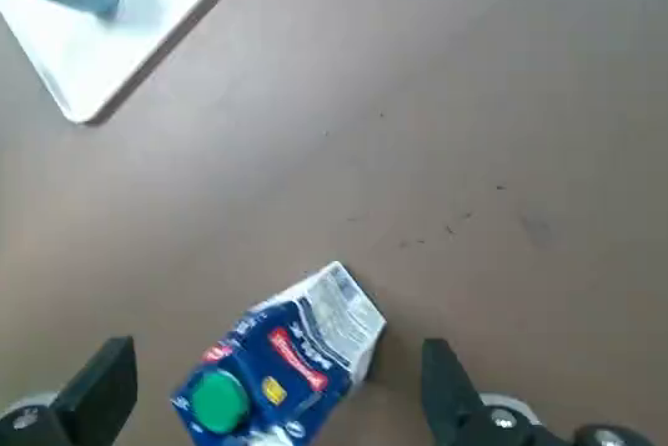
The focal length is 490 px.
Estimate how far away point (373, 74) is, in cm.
45.6
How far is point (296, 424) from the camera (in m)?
0.264
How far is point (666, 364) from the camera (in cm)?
36.1
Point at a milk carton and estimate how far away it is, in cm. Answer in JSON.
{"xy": [277, 377], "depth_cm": 27.9}
